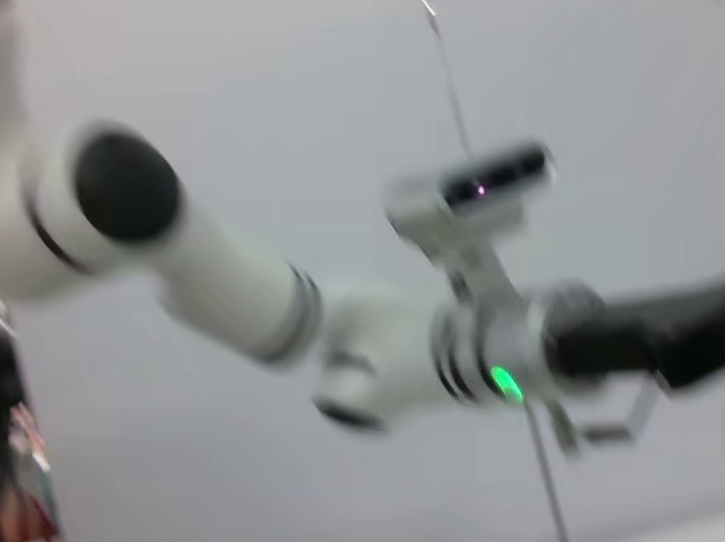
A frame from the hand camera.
(1) How far does the camera sit from pixel [685, 137]? A rough figure will do.
Solution: 797 mm.
(2) Along the viewing direction, how far away is pixel [402, 16]? A rough figure will do.
Solution: 799 mm.
(3) Estimate the distance that separates pixel [590, 449] and pixel [402, 16]. A rough figure will do.
Solution: 389 mm.
(4) How far away from the viewer does pixel [186, 76] sit? A rough figure will do.
Solution: 804 mm.
(5) Between pixel [685, 137] and pixel [186, 76], how far is it? A rough figure will do.
Solution: 413 mm.
(6) What's the camera's distance to pixel [590, 449]? A rough figure will do.
Solution: 802 mm.
(7) How far is pixel [223, 200] from pixel [346, 500]? A rough figure will do.
Solution: 265 mm.
